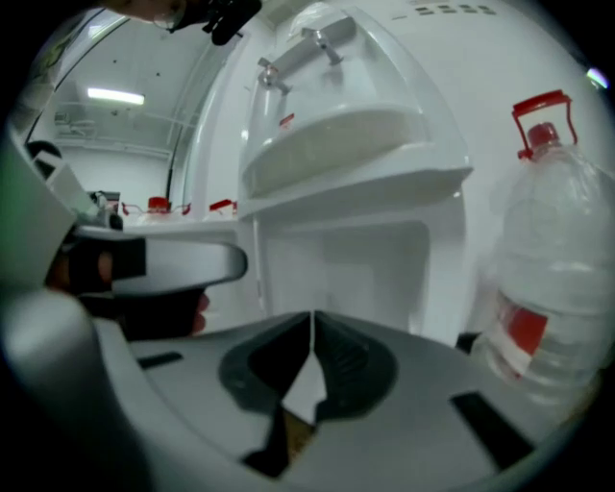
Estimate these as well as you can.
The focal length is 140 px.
Please report the distance between the lens and the point at (434, 218). Measure in centimetres. Use a full sentence. The camera's distance to the point at (434, 218) comes out to 10.7 centimetres.
Please report the distance between the lens and the point at (324, 218). Measure in centimetres. Use a full sentence. The camera's distance to the point at (324, 218) comes out to 17.8 centimetres.
Please report the distance between the lens and the point at (329, 299). Measure in centimetres. Use a full sentence. The camera's distance to the point at (329, 299) comes out to 36.4 centimetres.
Please report the distance between the lens and the point at (370, 225). Measure in centimetres. Use a full sentence. The camera's distance to the point at (370, 225) comes out to 14.7 centimetres.
Please report the distance between the lens and the point at (333, 154). Measure in centimetres. Use a full sentence. The camera's distance to the point at (333, 154) comes out to 10.7 centimetres.
